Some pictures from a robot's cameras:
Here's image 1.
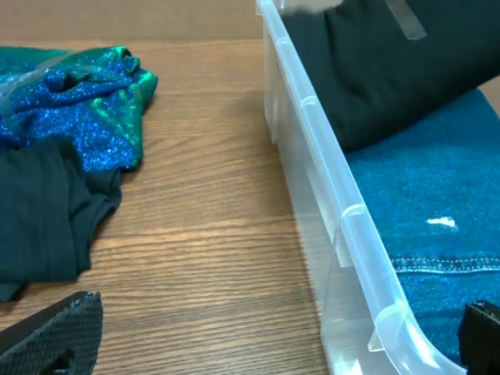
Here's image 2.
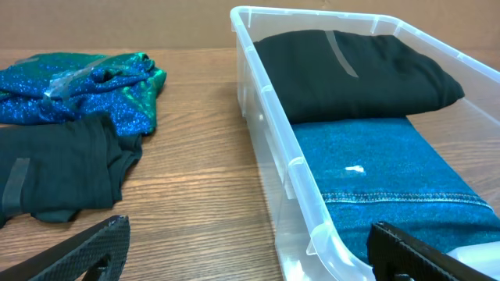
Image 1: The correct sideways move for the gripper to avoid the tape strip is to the left.
